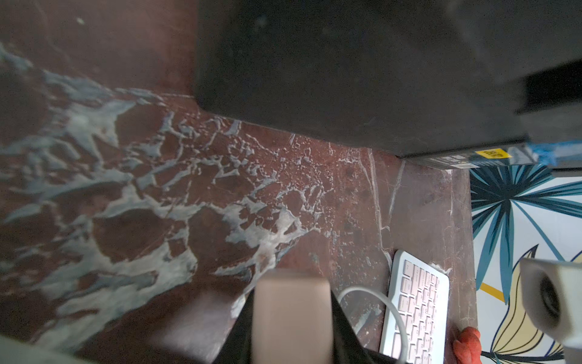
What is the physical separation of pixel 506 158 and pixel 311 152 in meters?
0.187

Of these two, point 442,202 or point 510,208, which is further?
point 510,208

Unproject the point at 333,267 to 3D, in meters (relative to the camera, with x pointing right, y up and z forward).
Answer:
(0.034, -0.063, 0.161)

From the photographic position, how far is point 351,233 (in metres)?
0.176

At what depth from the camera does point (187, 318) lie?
9.9 centimetres

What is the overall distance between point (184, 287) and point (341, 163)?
0.136 m

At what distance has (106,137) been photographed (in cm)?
8.5

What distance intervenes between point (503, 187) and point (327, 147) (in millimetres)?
461

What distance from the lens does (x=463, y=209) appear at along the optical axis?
1.193 feet

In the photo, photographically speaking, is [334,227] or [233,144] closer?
[233,144]

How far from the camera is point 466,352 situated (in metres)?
0.279

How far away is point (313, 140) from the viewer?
154 mm

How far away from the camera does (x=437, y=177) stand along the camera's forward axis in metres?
0.298

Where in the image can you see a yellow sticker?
(492, 153)

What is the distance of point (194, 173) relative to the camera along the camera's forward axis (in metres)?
0.104

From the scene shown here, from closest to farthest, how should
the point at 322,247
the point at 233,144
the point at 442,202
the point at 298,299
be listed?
the point at 298,299
the point at 233,144
the point at 322,247
the point at 442,202

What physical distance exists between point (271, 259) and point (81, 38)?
0.432 feet

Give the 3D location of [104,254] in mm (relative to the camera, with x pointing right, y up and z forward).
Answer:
(-76, -28, 83)
